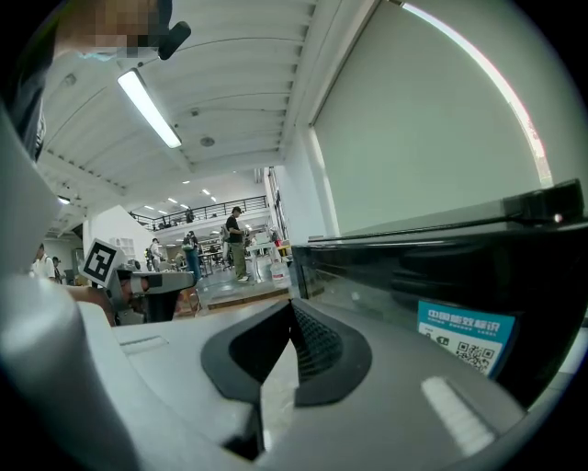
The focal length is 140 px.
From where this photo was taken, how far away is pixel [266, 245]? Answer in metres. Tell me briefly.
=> In camera coordinates, pixel [266, 245] has a depth of 2.95 m.
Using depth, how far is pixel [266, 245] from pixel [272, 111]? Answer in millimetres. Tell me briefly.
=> distance from pixel [266, 245] to pixel [272, 111] is roughly 2446 mm
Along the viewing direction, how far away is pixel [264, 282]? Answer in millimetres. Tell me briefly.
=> Looking through the camera, pixel [264, 282] is about 2736 mm away.
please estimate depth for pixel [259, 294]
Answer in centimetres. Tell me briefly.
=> The estimated depth of pixel [259, 294] from the camera is 221 cm.
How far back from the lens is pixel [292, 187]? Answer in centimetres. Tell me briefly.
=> Pixel [292, 187] is at a depth of 261 cm.
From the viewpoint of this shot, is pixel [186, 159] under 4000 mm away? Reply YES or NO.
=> YES
